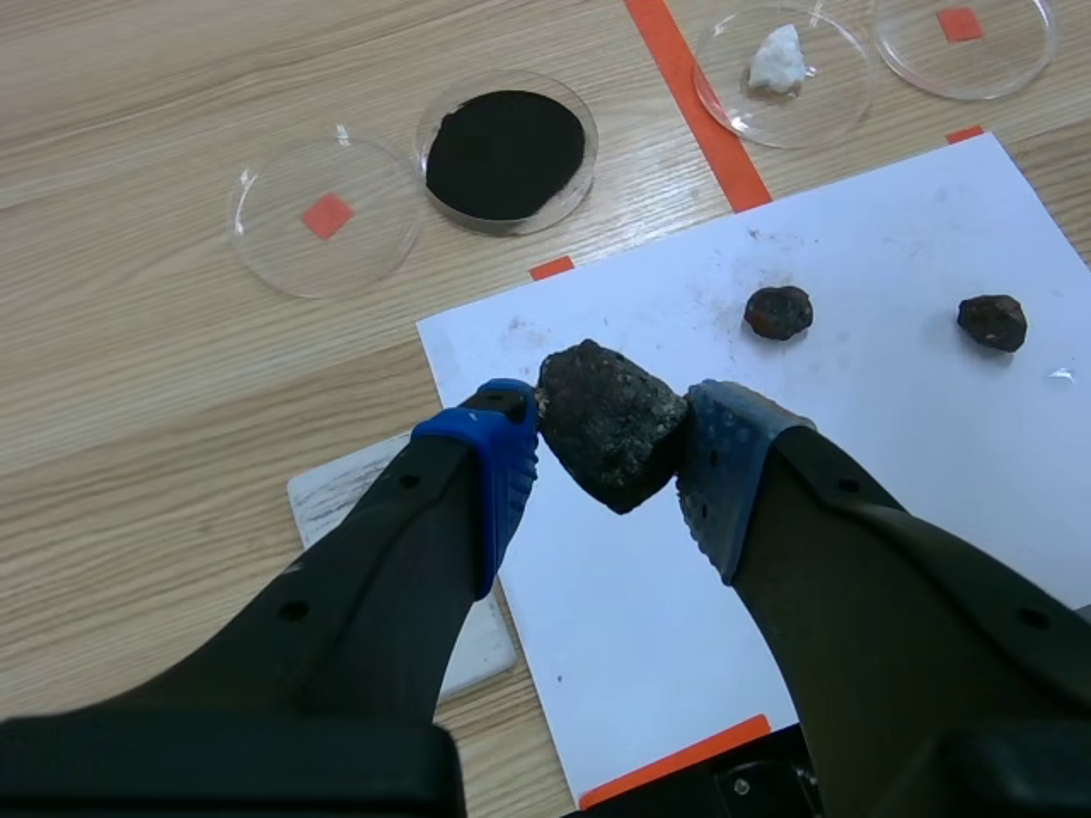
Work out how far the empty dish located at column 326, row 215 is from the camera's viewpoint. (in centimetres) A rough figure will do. 33 cm
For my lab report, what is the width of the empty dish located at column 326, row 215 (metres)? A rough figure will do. 0.09 m
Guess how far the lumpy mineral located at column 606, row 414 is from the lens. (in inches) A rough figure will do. 5 in
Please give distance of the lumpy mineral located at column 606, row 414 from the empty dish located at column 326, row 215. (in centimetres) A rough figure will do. 24 cm
